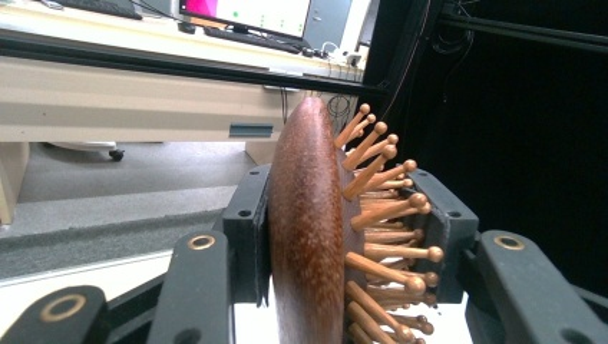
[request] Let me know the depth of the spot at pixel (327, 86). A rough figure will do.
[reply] 115 centimeters
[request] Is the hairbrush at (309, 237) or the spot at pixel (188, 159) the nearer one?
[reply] the hairbrush at (309, 237)
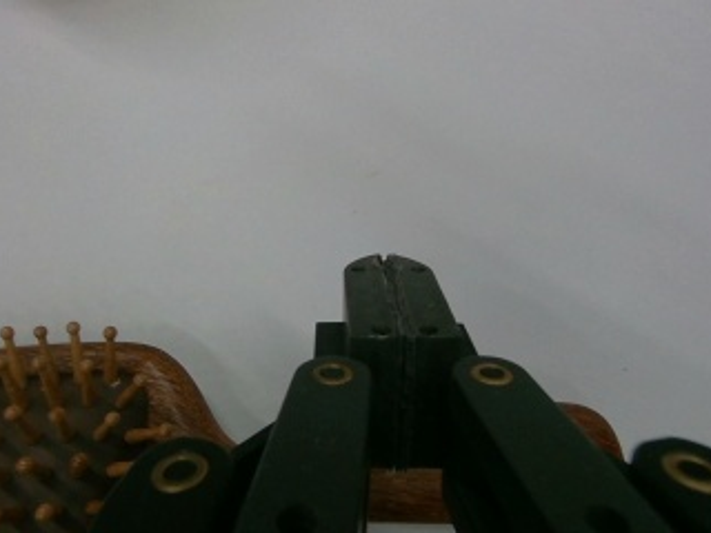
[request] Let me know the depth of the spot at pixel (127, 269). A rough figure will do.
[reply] 15 centimeters
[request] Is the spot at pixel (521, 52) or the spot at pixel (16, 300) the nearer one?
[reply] the spot at pixel (16, 300)
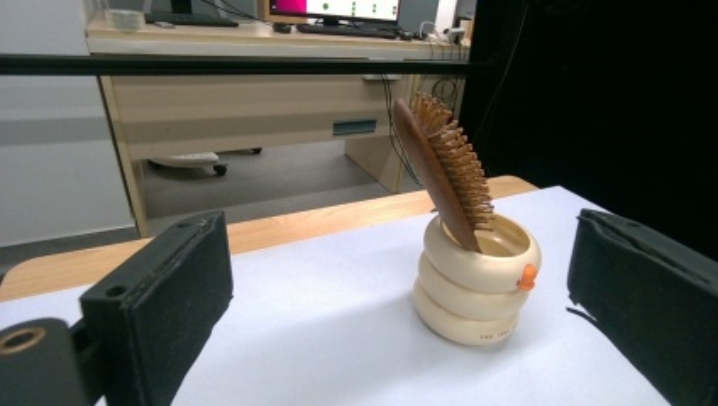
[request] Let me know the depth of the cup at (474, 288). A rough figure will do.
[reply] 30 centimeters
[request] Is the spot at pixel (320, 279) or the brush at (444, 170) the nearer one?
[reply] the brush at (444, 170)
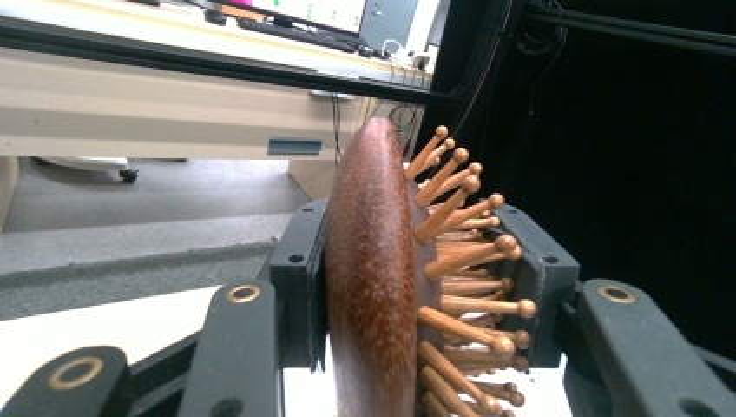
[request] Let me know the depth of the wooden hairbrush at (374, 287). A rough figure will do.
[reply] 7 centimeters
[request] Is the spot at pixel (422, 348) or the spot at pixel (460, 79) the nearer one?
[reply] the spot at pixel (422, 348)
